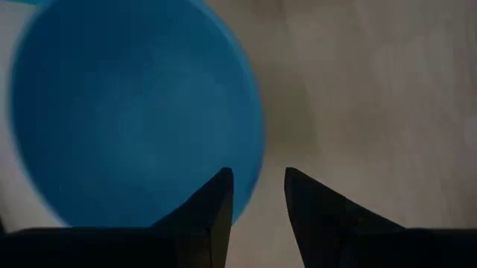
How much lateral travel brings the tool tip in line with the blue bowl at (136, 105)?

3.5 in to the left

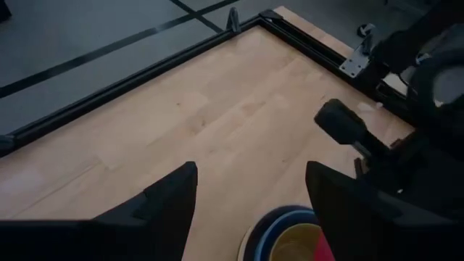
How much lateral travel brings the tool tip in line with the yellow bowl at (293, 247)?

3.0 in to the right

